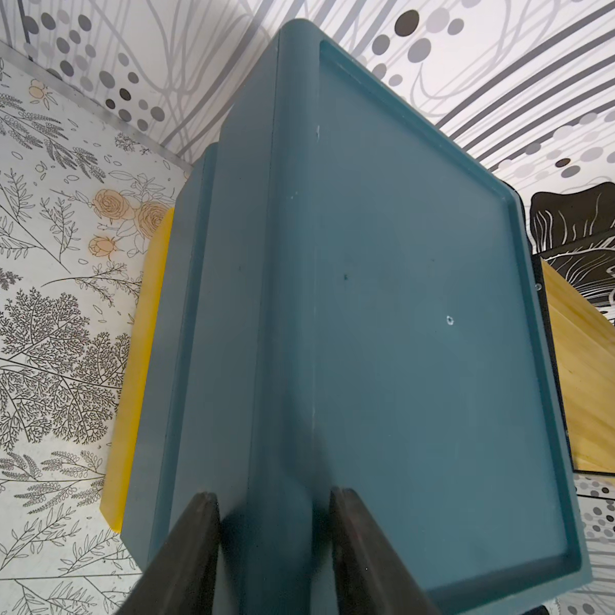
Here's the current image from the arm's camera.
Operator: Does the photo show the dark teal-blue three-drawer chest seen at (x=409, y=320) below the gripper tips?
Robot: No.
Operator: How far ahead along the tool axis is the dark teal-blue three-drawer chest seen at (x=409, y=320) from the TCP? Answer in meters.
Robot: Still 0.063 m.
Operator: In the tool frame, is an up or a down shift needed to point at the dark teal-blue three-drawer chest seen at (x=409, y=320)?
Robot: Go up.
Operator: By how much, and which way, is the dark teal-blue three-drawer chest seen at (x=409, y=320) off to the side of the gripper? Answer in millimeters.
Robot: Looks like 58 mm to the right.
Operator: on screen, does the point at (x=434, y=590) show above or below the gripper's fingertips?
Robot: The point at (x=434, y=590) appears below the gripper's fingertips in the 2D image.
